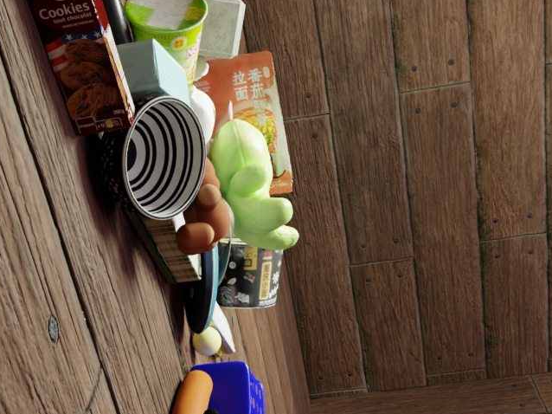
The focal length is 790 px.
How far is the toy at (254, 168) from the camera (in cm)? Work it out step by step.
Edge pixels: (229, 105), (275, 250)
Real span ≈ 21.8 cm
Span in the image = √((275 − 229)² + (250 − 105)²) = 152 px
Depth = focal length × real span / span in the image = 790 × 21.8 / 152 = 113.3 cm
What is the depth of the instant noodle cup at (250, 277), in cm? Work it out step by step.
Edge pixels: (237, 238), (222, 306)
Real span ≈ 11.8 cm
Span in the image = √((237 − 222)² + (306 − 238)²) = 70 px
Depth = focal length × real span / span in the image = 790 × 11.8 / 70 = 133.2 cm
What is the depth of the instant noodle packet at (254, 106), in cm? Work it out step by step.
Edge pixels: (246, 53), (271, 195)
Real span ≈ 22.7 cm
Span in the image = √((271 − 246)² + (195 − 53)²) = 144 px
Depth = focal length × real span / span in the image = 790 × 22.7 / 144 = 124.5 cm
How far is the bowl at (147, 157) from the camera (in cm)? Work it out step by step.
Edge pixels: (157, 95), (157, 220)
Real span ≈ 12.3 cm
Span in the image = 220 − 95 = 125 px
Depth = focal length × real span / span in the image = 790 × 12.3 / 125 = 77.7 cm
